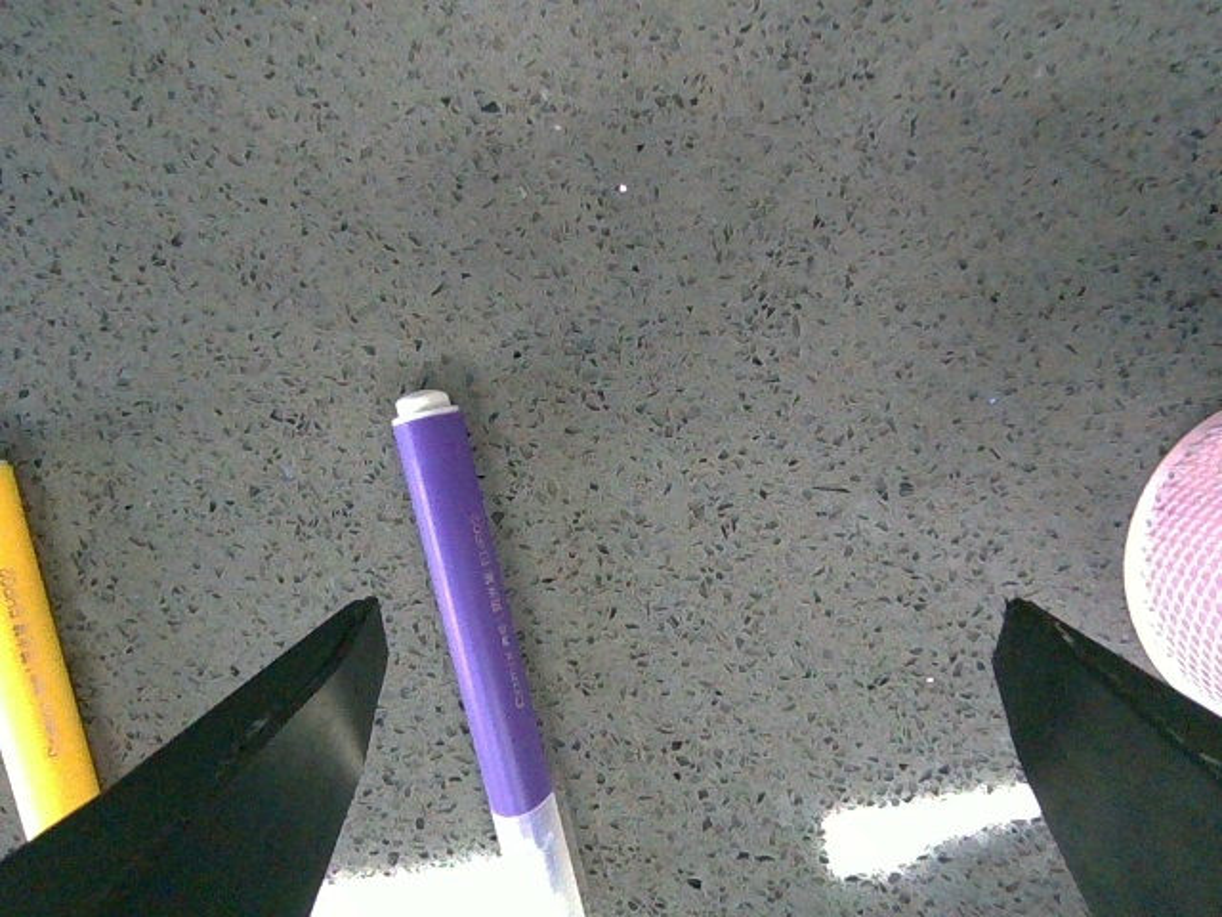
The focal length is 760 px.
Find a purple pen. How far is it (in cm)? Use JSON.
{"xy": [430, 430], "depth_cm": 16.6}
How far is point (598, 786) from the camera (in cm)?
18.1
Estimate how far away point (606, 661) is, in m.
0.180
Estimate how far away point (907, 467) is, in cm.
17.5
